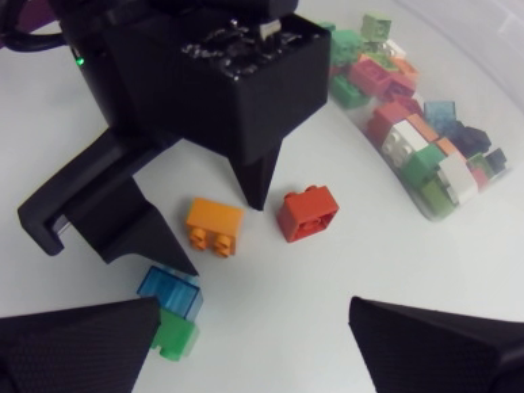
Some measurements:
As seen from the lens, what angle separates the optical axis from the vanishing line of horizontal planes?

58 deg.

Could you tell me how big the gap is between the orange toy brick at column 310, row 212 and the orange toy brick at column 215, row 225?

2.7 centimeters.

